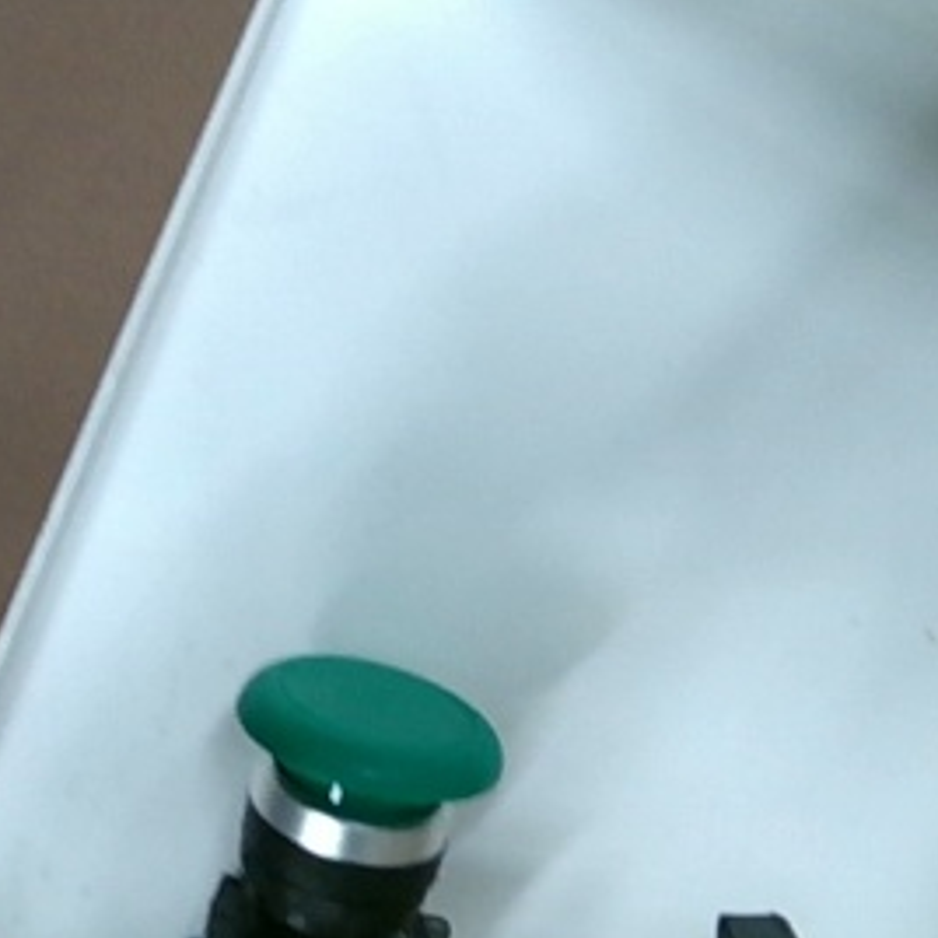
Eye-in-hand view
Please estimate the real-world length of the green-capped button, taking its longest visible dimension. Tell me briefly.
At its longest, the green-capped button measures roughly 4.1 cm.
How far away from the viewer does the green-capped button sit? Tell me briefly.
The green-capped button lies at roughly 19.9 cm from the camera.
